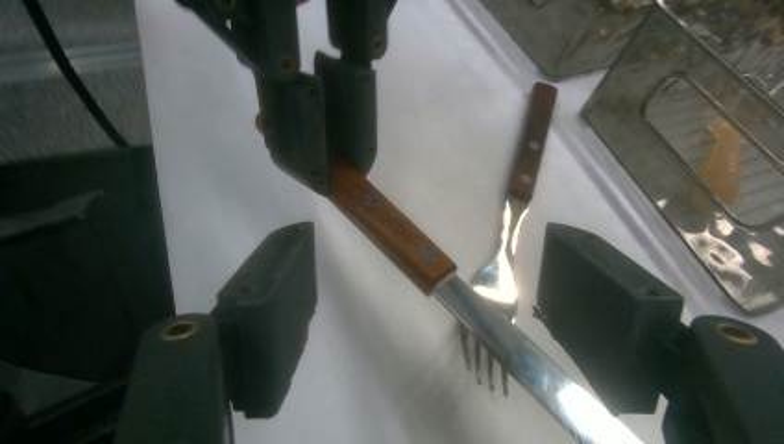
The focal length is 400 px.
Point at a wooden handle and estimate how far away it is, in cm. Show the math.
Position in the image: (409, 248)
Edges: (370, 239), (398, 212)
Size in the image = √((398 − 370)² + (239 − 212)²) = 39 px
Actual size ≈ 1.3 cm
Depth = focal length × actual size ÷ size in the image = 400 × 1.3 ÷ 39 = 13.3 cm
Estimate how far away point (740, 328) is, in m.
0.07
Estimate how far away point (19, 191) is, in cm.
31.2
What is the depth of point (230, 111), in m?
0.22
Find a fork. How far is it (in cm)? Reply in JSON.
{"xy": [494, 282], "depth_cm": 19.0}
